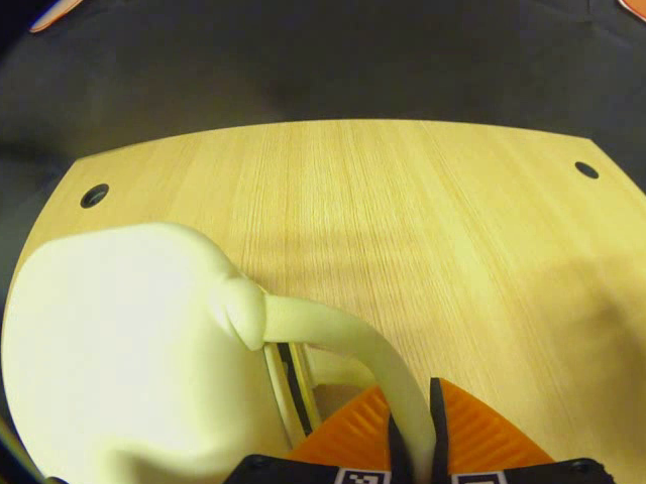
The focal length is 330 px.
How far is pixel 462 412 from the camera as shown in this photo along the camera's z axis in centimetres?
9.6

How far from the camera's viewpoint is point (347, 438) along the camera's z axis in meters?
0.092

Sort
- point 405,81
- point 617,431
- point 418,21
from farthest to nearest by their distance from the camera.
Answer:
point 405,81 > point 418,21 > point 617,431

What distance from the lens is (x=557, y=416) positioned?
6.95 inches

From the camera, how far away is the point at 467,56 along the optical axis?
355mm

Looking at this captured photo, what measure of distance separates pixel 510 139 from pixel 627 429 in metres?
0.495

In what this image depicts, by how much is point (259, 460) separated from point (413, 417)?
0.052 metres

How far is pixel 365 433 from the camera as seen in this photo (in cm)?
9.4

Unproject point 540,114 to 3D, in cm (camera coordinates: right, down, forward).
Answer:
(33.9, -25.2, 40.6)

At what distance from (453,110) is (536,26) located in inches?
8.45

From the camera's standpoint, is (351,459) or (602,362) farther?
(602,362)

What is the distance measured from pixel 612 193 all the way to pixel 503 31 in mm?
324

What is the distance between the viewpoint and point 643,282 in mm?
237

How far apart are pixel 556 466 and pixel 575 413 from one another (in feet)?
0.711

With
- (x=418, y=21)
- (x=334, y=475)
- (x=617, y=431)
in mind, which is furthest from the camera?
(x=418, y=21)

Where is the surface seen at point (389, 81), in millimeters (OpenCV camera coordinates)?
(83, -282, 434)

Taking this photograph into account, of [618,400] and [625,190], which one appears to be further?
[625,190]

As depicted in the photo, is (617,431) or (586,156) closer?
(617,431)

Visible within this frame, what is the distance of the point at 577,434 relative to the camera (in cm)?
16.0

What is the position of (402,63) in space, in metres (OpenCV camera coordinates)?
(0.094, -0.302, 0.401)

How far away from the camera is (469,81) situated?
394 millimetres

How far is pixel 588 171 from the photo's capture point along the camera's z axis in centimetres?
37.4

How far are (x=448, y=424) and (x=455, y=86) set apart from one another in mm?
497
